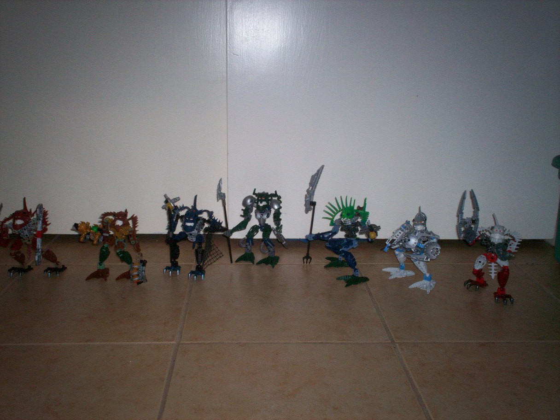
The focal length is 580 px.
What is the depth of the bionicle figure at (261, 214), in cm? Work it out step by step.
Opposite edges: (254, 189), (253, 263)
Actual size ~ 17.6 cm
Size in pixels = sqrt((254 - 253)**2 + (263 - 189)**2) = 74 px
Depth = focal length * actual size / size in pixels = 580 * 17.6 / 74 = 137.9 cm
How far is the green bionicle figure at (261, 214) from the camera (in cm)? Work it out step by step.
Opposite edges: (254, 189), (254, 263)
Actual size ~ 17.6 cm
Size in pixels = 263 - 189 = 74 px
Depth = focal length * actual size / size in pixels = 580 * 17.6 / 74 = 137.9 cm
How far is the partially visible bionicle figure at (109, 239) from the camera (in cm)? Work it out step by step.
Opposite edges: (106, 212), (106, 280)
Actual size ~ 15.2 cm
Size in pixels = 280 - 212 = 68 px
Depth = focal length * actual size / size in pixels = 580 * 15.2 / 68 = 129.6 cm
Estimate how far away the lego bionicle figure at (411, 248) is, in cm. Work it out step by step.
Opposite edges: (418, 207), (418, 288)
Actual size ~ 18.1 cm
Size in pixels = 288 - 207 = 81 px
Depth = focal length * actual size / size in pixels = 580 * 18.1 / 81 = 129.6 cm
